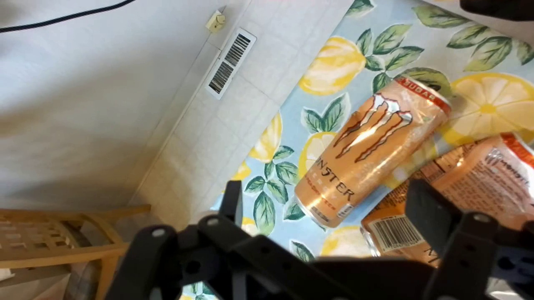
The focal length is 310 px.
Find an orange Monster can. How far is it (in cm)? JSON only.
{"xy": [371, 154], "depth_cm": 25.5}
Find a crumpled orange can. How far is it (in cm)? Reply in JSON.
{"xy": [396, 235], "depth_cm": 24.8}
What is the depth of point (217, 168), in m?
1.379
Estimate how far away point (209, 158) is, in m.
1.411
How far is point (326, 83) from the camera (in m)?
0.344
